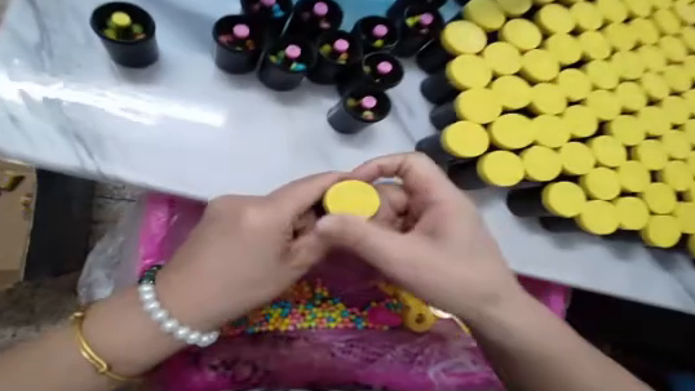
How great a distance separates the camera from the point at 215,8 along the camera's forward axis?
272mm

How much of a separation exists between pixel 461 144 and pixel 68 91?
241mm

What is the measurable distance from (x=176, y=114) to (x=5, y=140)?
9.2cm

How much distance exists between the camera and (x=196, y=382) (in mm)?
306

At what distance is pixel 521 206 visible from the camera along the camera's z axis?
332 millimetres

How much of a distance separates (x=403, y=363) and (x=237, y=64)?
33.4 cm

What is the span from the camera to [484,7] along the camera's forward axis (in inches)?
11.41

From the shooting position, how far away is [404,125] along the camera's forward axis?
0.307 meters

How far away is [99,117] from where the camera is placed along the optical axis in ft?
0.779

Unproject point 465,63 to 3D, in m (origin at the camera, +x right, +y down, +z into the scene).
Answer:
(0.079, -0.118, 0.280)

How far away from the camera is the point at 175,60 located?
0.256 meters

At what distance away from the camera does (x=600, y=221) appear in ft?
0.992

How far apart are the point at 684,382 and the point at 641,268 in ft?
2.056

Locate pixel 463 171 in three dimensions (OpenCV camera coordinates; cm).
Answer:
(8.6, -2.4, 31.3)

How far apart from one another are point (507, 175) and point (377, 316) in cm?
24.3

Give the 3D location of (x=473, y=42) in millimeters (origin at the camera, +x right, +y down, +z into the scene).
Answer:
(86, -139, 284)

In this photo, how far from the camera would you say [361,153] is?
290 mm

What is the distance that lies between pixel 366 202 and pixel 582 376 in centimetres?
17.3

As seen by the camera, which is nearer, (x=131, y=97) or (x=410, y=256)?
(x=410, y=256)
